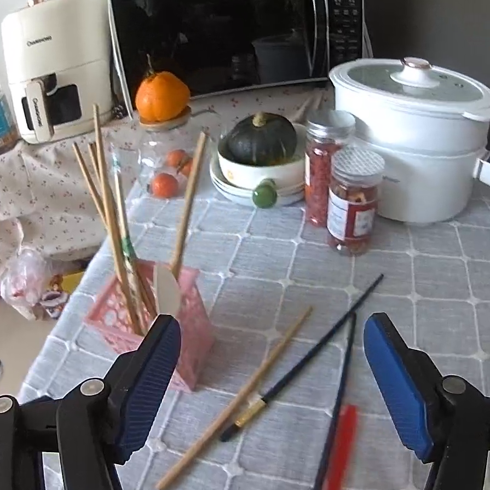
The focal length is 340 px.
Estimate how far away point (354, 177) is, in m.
0.332
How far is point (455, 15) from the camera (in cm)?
49.2
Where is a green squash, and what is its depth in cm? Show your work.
Location: (260, 139)
Opposite edges: (225, 139), (297, 139)
Size in pixels = 297 - 225 = 72 px
Real size ~ 10.4 cm
Depth = focal length * real size / size in pixels = 340 * 10.4 / 72 = 49.1 cm
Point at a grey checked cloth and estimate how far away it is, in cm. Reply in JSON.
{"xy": [458, 290], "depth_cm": 34.3}
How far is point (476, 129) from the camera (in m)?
0.331
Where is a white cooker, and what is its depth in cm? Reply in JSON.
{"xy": [428, 117], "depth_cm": 32.1}
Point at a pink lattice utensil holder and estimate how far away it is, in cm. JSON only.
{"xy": [108, 315], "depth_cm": 25.4}
